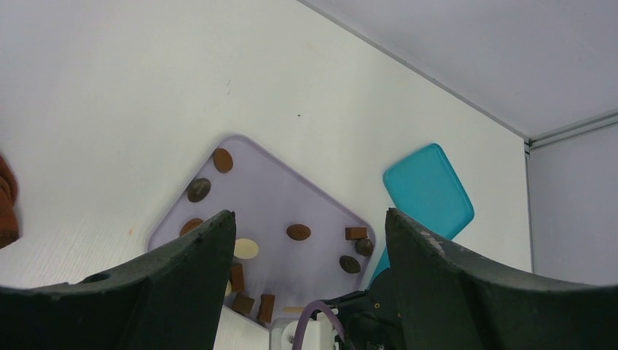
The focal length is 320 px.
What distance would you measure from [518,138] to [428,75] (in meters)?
0.335

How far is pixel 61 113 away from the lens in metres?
0.385

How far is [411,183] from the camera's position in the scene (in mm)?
622

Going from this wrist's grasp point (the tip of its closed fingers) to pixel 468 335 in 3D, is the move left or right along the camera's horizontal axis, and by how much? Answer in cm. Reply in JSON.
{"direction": "right", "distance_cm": 3.7}

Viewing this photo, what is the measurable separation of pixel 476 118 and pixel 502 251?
1.068 ft

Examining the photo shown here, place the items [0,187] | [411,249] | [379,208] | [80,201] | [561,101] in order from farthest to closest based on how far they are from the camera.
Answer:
[561,101] → [379,208] → [80,201] → [0,187] → [411,249]

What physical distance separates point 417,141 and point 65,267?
2.026 ft

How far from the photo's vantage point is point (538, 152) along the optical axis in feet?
2.968

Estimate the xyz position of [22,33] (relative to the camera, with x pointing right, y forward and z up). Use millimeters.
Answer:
(-361, 388, 176)

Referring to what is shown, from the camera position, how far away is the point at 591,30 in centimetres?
58.5

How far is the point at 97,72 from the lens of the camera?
0.416 m

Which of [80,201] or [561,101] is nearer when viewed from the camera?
[80,201]

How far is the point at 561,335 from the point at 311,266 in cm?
45.2

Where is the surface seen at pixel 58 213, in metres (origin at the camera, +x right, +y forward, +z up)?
(-0.294, 0.359, -0.043)

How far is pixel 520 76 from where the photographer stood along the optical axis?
2.336ft

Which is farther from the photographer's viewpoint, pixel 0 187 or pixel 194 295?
pixel 0 187

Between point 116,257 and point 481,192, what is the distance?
71.3 centimetres

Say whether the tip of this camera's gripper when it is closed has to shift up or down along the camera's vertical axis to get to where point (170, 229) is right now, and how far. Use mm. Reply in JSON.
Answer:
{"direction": "down", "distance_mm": 50}

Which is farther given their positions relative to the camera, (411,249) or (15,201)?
(15,201)

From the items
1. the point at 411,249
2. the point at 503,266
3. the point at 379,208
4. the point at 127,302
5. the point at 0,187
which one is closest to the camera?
the point at 127,302

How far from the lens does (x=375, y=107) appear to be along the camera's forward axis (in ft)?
2.081

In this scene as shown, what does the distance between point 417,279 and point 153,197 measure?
15.36 inches

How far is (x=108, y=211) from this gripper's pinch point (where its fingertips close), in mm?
341

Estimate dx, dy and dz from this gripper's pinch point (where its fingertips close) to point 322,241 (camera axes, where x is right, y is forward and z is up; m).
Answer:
(0.016, 0.353, -0.086)

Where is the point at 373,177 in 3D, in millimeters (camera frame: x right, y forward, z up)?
(111, 585, -3)

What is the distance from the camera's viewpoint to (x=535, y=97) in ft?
2.497

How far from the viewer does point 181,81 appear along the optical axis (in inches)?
18.33
